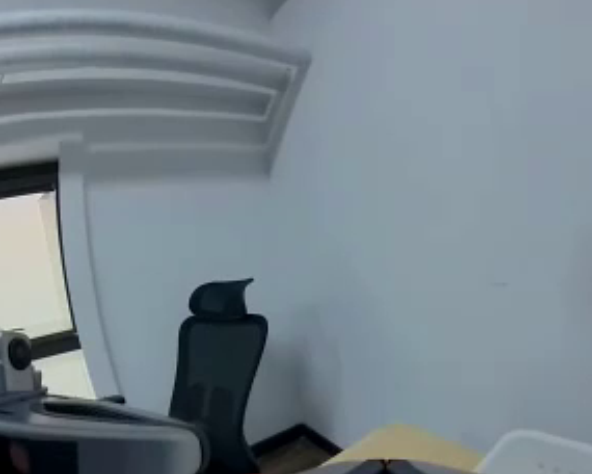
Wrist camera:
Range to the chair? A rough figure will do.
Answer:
120 centimetres
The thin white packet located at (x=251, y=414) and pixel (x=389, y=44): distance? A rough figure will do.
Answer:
I can't spot any thin white packet.
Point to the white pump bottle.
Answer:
I don't see any white pump bottle in this image.
